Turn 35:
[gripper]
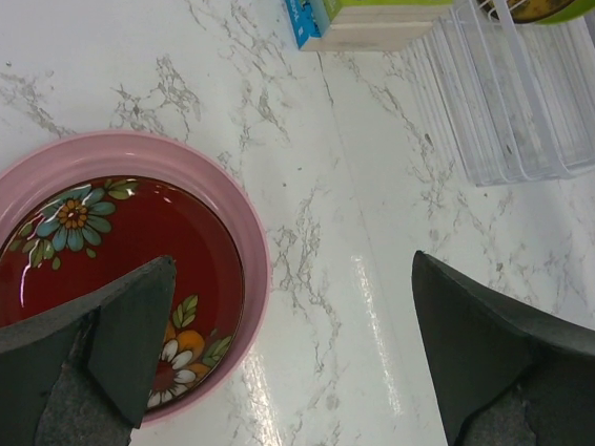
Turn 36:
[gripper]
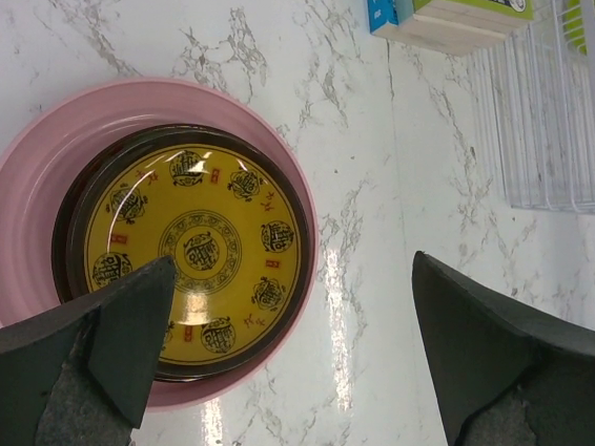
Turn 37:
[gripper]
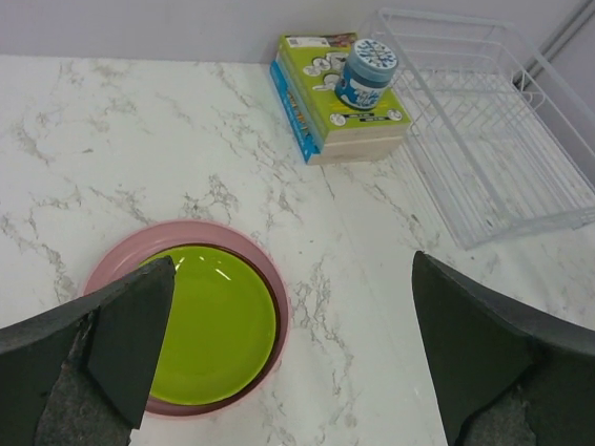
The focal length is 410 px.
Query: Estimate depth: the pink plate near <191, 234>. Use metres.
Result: 0.451
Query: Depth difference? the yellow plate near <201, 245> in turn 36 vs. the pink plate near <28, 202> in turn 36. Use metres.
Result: 0.048
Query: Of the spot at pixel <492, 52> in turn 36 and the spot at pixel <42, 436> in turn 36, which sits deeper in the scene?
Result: spot at pixel <492, 52> in turn 36
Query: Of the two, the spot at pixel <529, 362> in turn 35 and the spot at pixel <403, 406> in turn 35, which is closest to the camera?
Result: spot at pixel <529, 362> in turn 35
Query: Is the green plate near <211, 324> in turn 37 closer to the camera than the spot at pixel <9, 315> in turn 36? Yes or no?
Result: No.
